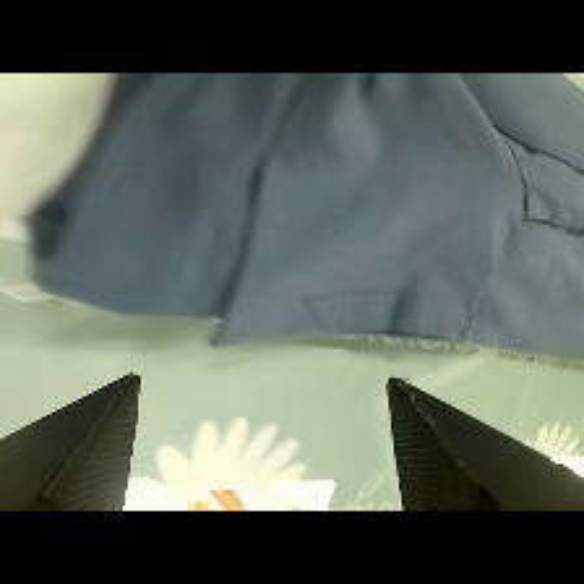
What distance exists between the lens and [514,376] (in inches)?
17.98

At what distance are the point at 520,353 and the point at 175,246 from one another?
28.8 centimetres

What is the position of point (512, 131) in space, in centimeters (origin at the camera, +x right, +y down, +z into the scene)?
(14.5, -10.3, 37.8)

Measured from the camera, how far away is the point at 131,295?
27.2 centimetres

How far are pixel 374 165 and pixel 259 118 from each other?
7.4cm

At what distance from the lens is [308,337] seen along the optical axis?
0.336 metres

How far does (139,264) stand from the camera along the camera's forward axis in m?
0.269

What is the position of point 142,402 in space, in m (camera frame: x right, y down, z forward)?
(-0.060, 0.047, 0.290)

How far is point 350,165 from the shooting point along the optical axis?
12.40 inches

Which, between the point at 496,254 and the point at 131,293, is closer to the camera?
the point at 131,293

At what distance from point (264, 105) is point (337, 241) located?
0.264 ft

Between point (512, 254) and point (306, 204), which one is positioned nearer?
point (306, 204)

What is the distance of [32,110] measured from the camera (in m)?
0.231

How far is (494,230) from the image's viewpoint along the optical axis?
1.277 ft

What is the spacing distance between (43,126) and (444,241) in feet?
0.763

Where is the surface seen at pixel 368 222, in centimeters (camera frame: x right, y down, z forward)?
(5.1, -4.2, 33.2)

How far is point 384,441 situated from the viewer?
39.8 cm

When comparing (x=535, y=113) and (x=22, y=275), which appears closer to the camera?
(x=22, y=275)

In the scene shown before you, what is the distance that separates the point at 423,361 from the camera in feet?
1.296

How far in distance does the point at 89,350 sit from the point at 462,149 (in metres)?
0.231

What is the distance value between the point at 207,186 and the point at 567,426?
400 mm
